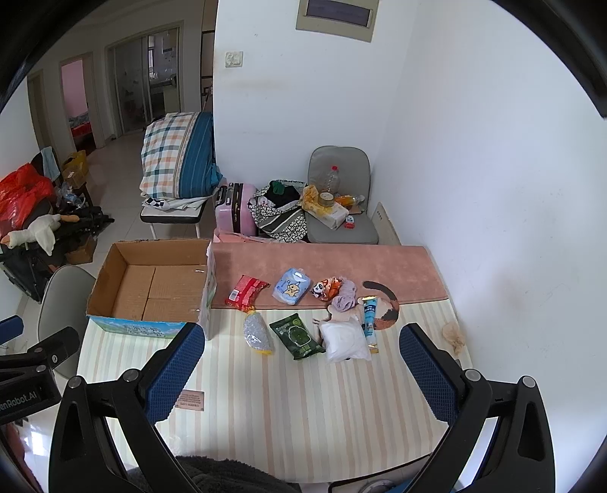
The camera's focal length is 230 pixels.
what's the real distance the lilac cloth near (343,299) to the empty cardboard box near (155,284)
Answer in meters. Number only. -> 0.574
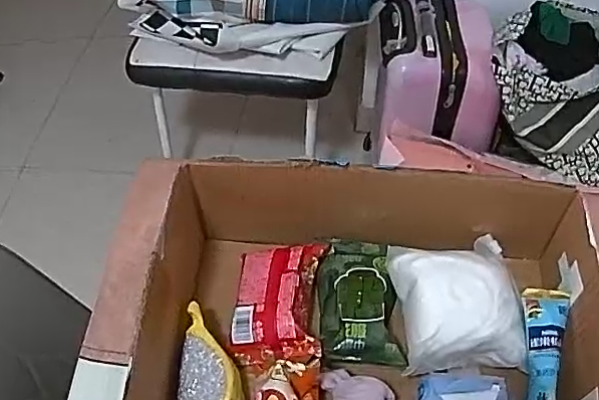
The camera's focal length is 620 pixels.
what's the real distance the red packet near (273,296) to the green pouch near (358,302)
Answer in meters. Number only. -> 0.068
